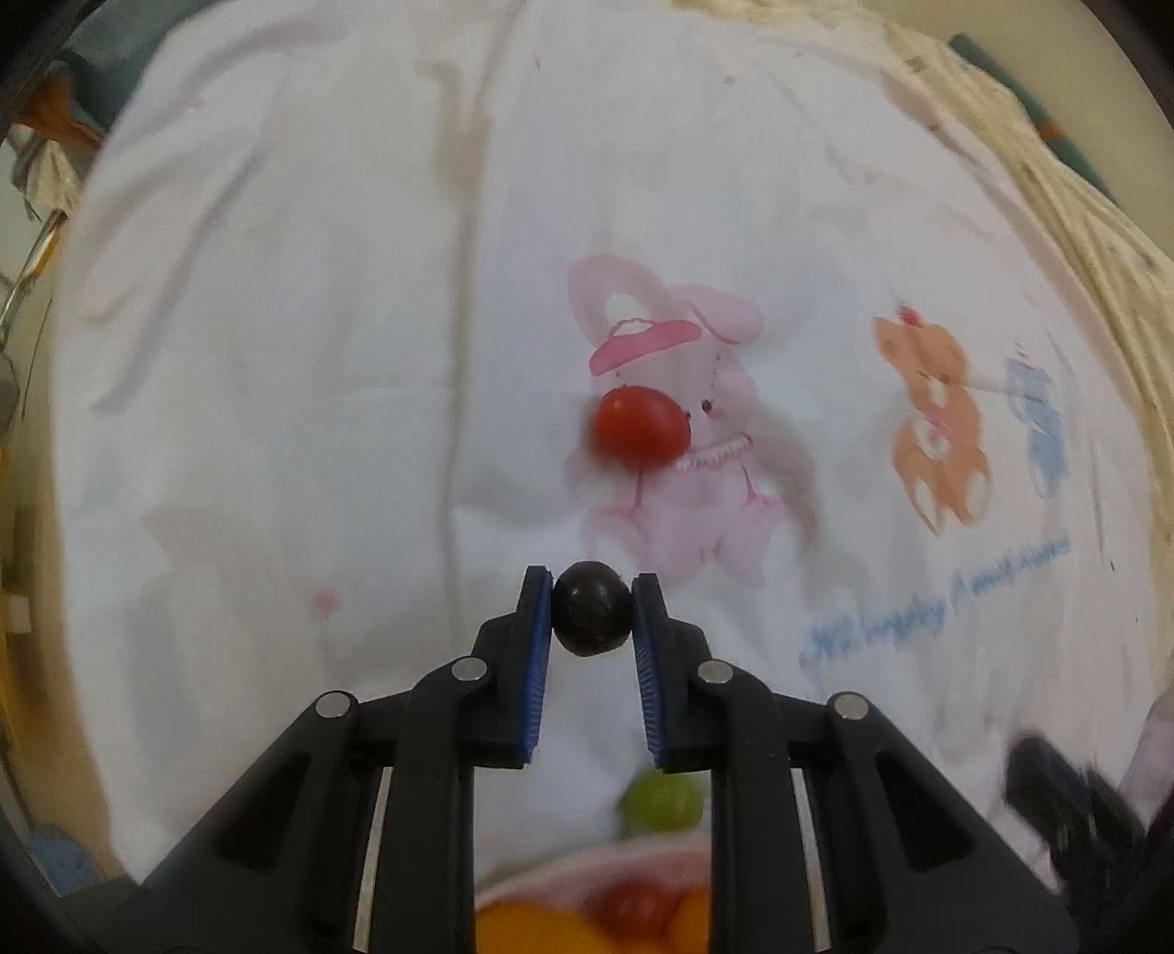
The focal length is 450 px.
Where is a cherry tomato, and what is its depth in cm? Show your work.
Location: (637, 437)
Edges: (596, 408), (686, 452)
Apparent size = √((686 − 596)² + (452 − 408)²) = 100 px
Real size ≈ 3.9 cm
Distance = focal length × real size ÷ apparent size = 450 × 3.9 ÷ 100 = 17.6 cm
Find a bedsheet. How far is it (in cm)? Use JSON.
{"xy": [294, 368], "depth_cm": 15.1}
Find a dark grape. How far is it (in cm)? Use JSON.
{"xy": [591, 607], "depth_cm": 11.2}
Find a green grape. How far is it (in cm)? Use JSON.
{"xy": [661, 800], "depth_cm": 13.8}
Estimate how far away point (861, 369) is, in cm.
20.3
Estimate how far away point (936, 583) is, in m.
0.187
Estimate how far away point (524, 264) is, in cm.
18.3
